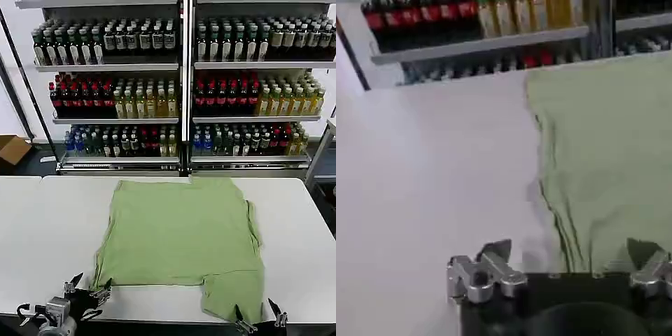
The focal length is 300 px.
(1) In this picture, how far from the camera is the point at (437, 54) in m?
Solution: 1.28
(2) What's the camera depth reading for the point at (354, 208) in m?
Solution: 0.33
(3) Camera distance of the point at (387, 195) in m?
Solution: 0.34
(4) Pick the nearer of the point at (579, 16) and the point at (538, 125).
Solution: point at (538, 125)
(5) Is the distance from the camera to the point at (545, 70) smaller than the distance from the camera to the point at (670, 16)? Answer yes or no.
Solution: yes
(6) Quick check: how far is the point at (538, 125) from the point at (437, 54) in m?
Solution: 1.00
(7) How much distance lies between the point at (579, 16) and the point at (670, 16), point to point in m?
Solution: 0.38
